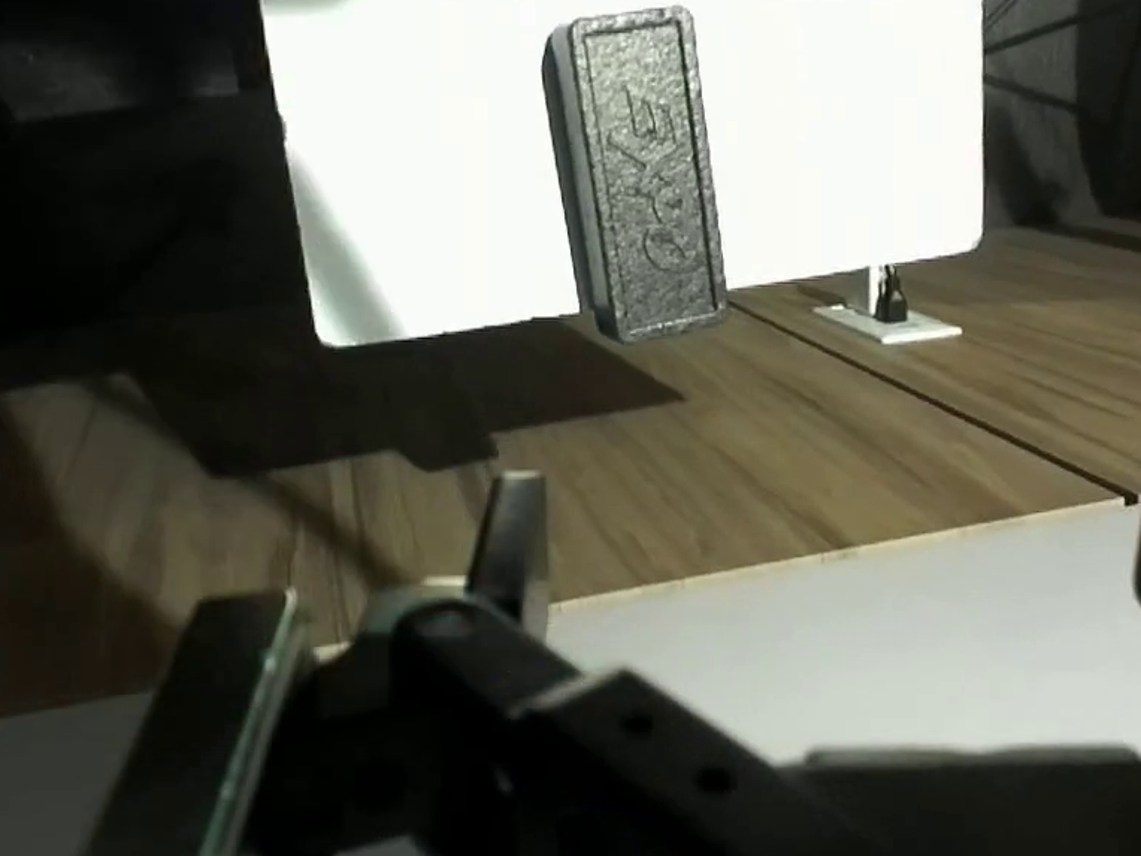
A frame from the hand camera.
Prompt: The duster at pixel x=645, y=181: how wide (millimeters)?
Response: 60 mm.

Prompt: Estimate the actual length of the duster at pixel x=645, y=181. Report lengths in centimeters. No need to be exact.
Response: 12 cm.

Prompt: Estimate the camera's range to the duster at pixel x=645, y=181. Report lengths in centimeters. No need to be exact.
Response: 42 cm.

